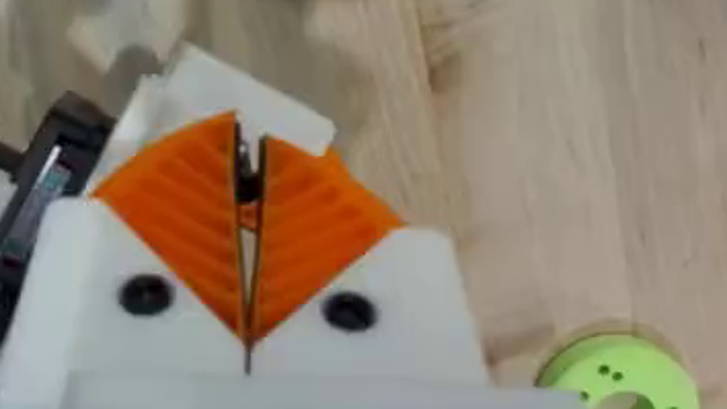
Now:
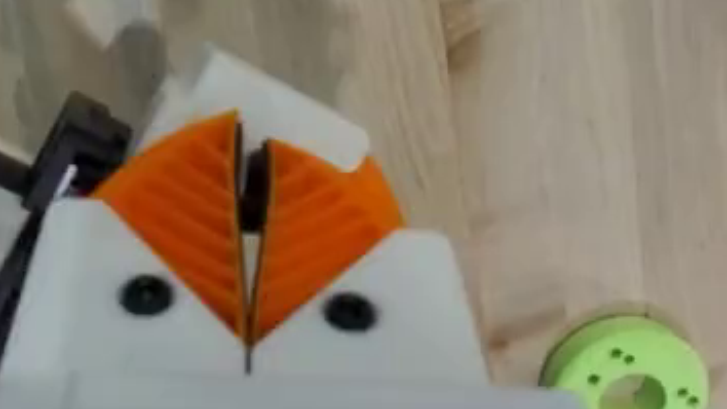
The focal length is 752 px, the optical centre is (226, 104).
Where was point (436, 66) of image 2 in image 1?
[418, 87]
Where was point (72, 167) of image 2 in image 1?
[57, 147]
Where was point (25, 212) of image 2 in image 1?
[13, 187]
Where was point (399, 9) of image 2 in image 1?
[382, 33]
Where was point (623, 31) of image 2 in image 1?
[597, 53]
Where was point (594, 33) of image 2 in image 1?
[569, 55]
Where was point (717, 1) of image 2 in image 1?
[686, 24]
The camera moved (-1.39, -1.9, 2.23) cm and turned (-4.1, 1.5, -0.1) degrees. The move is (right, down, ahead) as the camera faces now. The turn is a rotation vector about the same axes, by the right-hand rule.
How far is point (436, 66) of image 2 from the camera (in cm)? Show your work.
Match in image 1: (418, 87)
Lens distortion: small
Corrected for the turn = (418, 87) rotated by (4.1, -1.5, 0.1) degrees = (398, 34)
Parallax in x = 398 - 436 = -38 px
Pixels from centre = 398 - 226 = 172 px
Depth = (focal length * move right - pixels from centre * move ahead) / parallax = (752 * (-1.39) - 172 * 2.23) / (-38) = (-1045.28 - 383.56) / (-38) = -1428.84 / (-38) = 37.6 cm
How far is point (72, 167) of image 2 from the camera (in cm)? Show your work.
Match in image 1: (57, 147)
Lens distortion: small
Corrected for the turn = (57, 147) rotated by (4.1, -1.5, 0.1) degrees = (36, 93)
Parallax in y = 93 - 167 = -74 px
Pixels from centre = 93 - 104 = -11 px
Depth = (focal length * move down - pixels from centre * move ahead) / parallax = (752 * (-1.9) - (-11) * 2.23) / (-74) = (-1428.8 - (-24.53)) / (-74) = -1404.27 / (-74) = 19.0 cm
